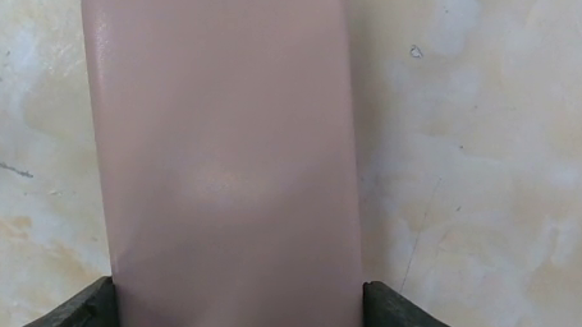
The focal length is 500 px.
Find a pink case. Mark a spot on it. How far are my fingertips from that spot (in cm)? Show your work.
Where the fingertips would meet: pixel (245, 285), depth ~ 14.9 cm
Pink case: pixel (216, 41), depth ~ 12.6 cm
Forward = object depth - fingertip depth = 12.6 - 14.9 = -2.3 cm
Right of the fingertips ~ -0.7 cm
Down from the fingertips ~ -6.4 cm
Distance = sqrt(forward**2 + right**2 + down**2) = sqrt((-2.3)**2 + (-0.7)**2 + (-6.4)**2) = 6.8 cm
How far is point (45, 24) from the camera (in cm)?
15.7
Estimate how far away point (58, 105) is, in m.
0.161
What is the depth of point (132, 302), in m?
0.135
